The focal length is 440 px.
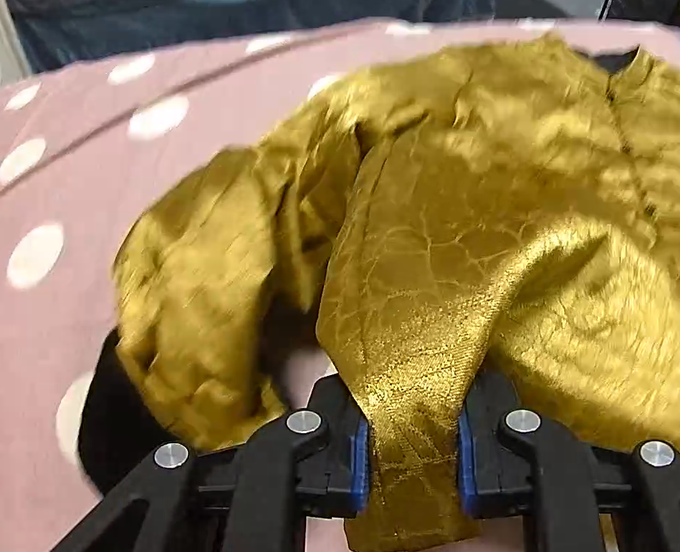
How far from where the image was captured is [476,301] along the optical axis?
9.2cm

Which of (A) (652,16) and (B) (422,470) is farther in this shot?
(A) (652,16)

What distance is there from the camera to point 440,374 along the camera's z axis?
0.278 ft

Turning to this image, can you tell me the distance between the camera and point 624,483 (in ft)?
0.189

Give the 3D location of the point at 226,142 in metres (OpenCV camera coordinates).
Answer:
(-0.107, -0.119, 0.384)

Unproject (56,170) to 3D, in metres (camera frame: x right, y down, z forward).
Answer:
(-0.290, -0.092, 0.367)

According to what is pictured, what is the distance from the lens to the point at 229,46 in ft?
1.581

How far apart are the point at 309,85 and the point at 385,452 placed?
42.2cm

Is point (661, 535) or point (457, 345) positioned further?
point (457, 345)

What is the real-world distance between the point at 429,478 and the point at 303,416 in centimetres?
2.9

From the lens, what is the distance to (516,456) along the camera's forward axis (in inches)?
2.68

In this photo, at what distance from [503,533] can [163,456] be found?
0.188 m

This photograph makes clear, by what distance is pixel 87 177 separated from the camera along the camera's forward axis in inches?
14.24

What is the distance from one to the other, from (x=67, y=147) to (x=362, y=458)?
1.501 feet

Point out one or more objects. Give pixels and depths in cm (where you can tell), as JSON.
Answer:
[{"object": "pink polka-dot bed cover", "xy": [59, 186], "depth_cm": 35.4}, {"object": "gold silky jacket", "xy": [530, 207]}]

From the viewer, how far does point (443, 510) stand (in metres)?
0.084

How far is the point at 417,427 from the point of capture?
8.3 centimetres
